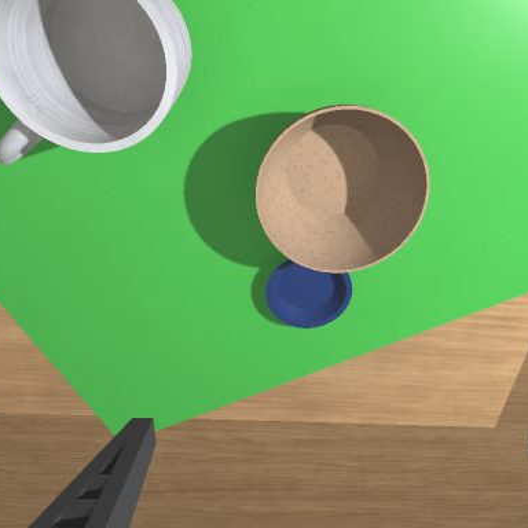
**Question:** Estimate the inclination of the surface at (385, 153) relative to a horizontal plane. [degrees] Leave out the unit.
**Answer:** 58

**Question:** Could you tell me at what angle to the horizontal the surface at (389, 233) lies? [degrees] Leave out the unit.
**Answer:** 74

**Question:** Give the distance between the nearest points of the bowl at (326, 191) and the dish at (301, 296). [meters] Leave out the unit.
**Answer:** 0.018

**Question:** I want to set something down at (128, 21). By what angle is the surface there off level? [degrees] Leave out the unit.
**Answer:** 0

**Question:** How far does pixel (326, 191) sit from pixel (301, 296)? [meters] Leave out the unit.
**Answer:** 0.089

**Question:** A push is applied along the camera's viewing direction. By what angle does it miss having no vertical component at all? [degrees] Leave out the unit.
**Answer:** 62

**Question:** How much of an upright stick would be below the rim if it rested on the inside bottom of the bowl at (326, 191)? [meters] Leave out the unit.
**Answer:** 0.049

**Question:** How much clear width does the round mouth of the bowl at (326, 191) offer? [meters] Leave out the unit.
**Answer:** 0.104

